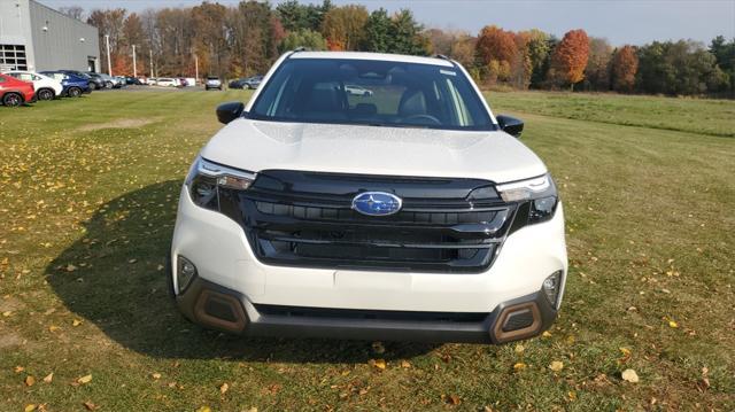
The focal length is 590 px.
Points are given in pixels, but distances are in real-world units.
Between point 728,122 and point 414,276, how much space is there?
34.8m

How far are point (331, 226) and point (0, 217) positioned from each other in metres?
5.55

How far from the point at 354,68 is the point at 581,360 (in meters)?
2.58

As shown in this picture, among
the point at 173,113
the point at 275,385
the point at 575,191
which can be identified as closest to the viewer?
the point at 275,385

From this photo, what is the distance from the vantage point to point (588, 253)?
5.85m

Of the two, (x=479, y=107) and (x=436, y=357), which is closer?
(x=436, y=357)

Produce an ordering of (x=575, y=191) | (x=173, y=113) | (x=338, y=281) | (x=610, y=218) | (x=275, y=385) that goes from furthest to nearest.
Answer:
(x=173, y=113) > (x=575, y=191) > (x=610, y=218) > (x=275, y=385) > (x=338, y=281)

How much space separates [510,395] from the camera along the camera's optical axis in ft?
10.4

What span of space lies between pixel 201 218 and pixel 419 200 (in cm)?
104

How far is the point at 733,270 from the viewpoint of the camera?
18.2ft

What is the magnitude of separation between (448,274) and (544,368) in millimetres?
1212

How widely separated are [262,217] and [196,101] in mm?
32596

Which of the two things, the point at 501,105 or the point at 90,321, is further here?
the point at 501,105

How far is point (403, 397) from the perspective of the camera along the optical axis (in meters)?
3.12

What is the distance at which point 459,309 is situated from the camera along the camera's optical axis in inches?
107

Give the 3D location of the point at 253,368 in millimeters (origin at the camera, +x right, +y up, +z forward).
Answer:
(-643, -918, 3334)

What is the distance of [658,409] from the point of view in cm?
311

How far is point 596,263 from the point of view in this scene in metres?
5.54

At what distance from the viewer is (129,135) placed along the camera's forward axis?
1523 centimetres

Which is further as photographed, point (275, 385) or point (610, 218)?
point (610, 218)

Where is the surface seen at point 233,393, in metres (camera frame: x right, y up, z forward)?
(-0.70, -0.98, 3.10)

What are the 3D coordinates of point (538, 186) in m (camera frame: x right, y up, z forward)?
(0.85, 0.10, 2.94)

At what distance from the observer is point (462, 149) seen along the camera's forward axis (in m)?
3.14
